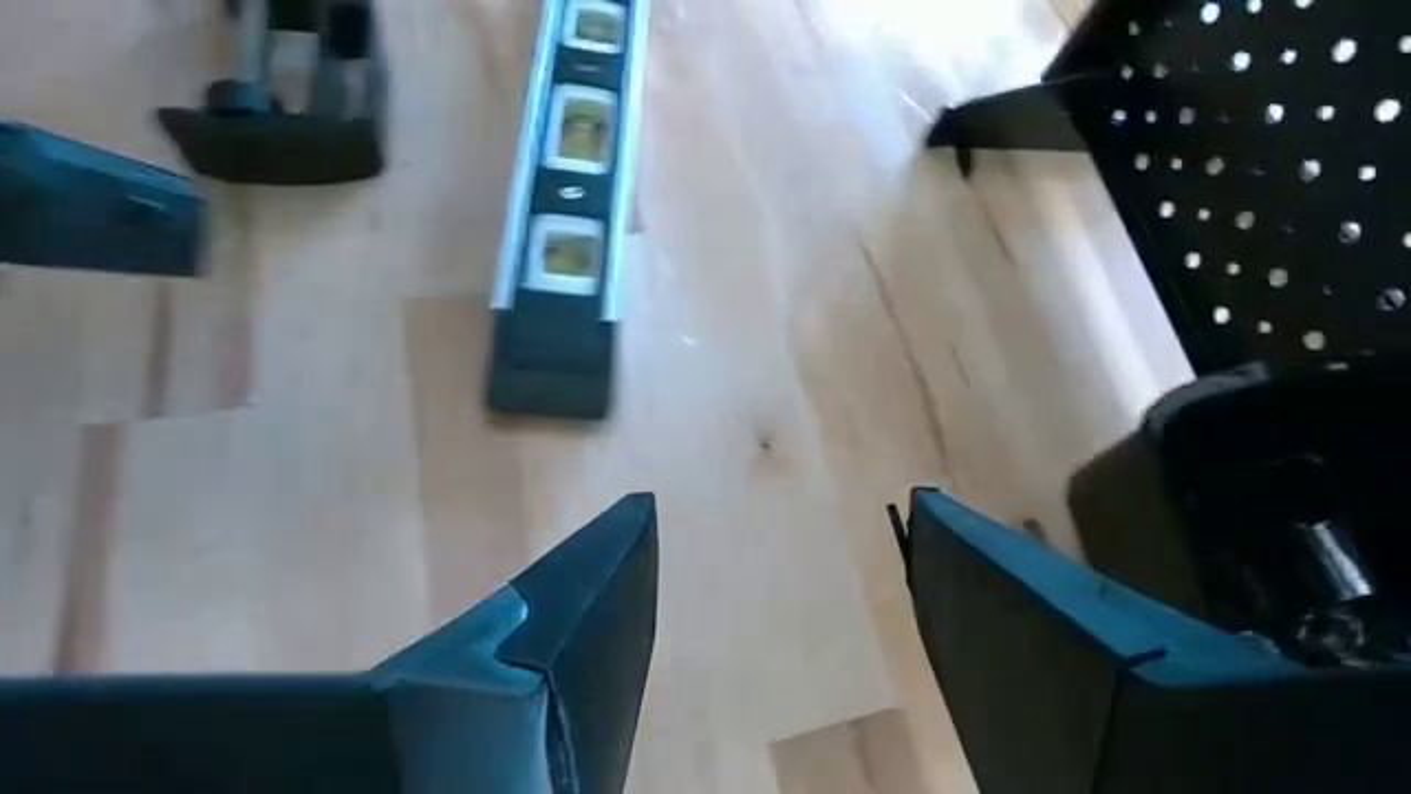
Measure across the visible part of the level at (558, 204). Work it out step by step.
True size ~ 4.1 cm
Edges: (512, 200), (630, 212)
Size in pixels = sqrt((630 - 512)**2 + (212 - 200)**2) = 119 px
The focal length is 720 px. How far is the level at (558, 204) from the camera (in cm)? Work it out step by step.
Distance = focal length * true size / size in pixels = 720 * 4.1 / 119 = 24.8 cm
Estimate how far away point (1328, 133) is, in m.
0.231
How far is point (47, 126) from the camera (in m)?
0.235
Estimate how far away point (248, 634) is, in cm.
18.7
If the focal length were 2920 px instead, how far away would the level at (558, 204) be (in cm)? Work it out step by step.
Distance = focal length * true size / size in pixels = 2920 * 4.1 / 119 = 100.6 cm
